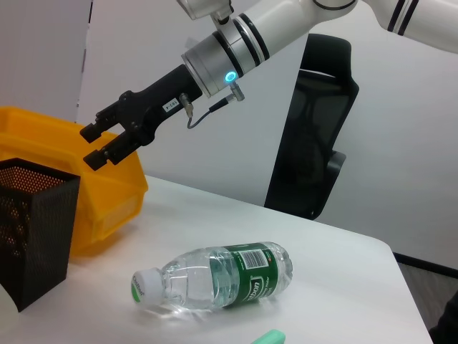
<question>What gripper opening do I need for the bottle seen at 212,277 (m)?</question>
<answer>0.058 meters.</answer>
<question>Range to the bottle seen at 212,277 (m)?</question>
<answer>0.415 meters.</answer>
